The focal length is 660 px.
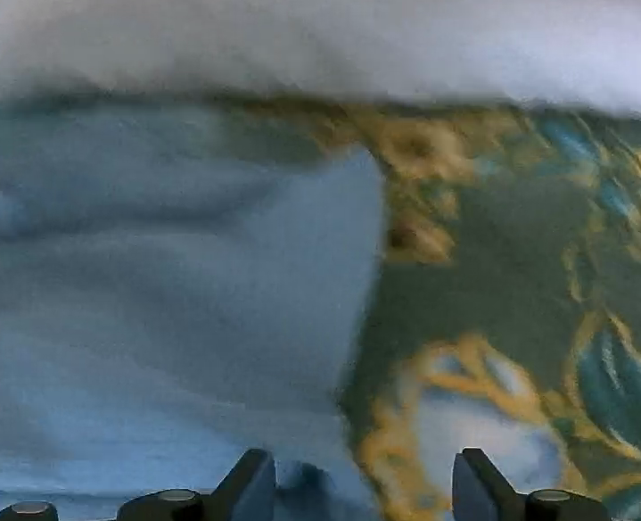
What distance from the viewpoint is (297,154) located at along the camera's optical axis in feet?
0.98

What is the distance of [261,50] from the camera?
0.31 metres

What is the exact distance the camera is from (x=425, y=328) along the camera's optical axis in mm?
234

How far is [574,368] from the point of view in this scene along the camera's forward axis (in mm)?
218

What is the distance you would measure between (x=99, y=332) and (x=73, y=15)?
0.20 meters

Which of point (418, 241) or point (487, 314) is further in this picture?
point (418, 241)

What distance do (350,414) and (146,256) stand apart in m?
0.09

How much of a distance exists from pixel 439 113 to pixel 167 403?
0.668 ft

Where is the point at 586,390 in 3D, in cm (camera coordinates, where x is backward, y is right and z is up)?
(-21.2, 9.0, -4.3)

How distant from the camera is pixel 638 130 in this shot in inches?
12.05

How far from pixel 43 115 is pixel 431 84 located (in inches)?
8.02

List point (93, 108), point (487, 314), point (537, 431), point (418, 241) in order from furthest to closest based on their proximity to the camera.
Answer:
point (93, 108) > point (418, 241) > point (487, 314) > point (537, 431)

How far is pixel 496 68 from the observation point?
300 mm

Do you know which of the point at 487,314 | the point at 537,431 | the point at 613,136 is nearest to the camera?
the point at 537,431

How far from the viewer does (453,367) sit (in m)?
0.22

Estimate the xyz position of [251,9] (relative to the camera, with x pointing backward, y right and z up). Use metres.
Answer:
(-0.308, -0.034, 0.122)

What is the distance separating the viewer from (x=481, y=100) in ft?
1.03

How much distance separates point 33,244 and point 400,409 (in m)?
0.16

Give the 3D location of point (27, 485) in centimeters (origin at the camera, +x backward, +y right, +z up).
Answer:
(-17.2, -8.6, -6.3)

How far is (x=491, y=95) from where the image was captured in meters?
0.31

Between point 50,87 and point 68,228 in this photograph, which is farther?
point 50,87

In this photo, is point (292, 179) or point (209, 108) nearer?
point (292, 179)

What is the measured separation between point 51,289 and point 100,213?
44mm
